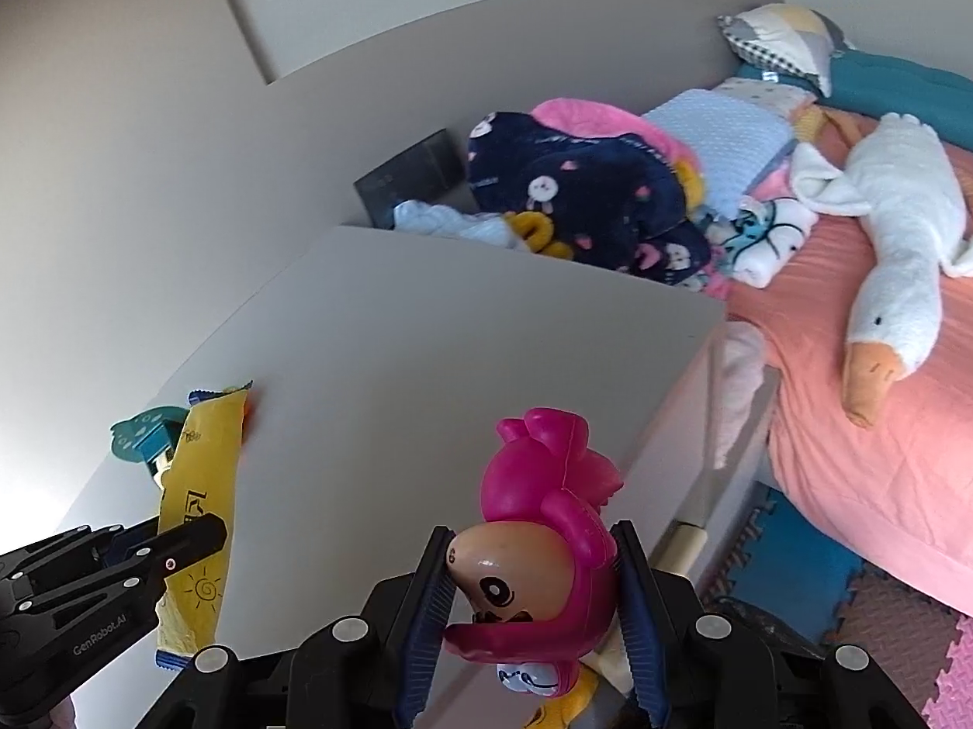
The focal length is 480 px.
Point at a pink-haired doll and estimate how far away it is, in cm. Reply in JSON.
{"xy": [534, 535], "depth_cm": 9.7}
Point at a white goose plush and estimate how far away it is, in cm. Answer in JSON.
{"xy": [898, 225], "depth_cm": 55.8}
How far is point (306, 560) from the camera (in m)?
0.243
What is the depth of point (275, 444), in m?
0.311
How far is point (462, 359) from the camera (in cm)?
31.2
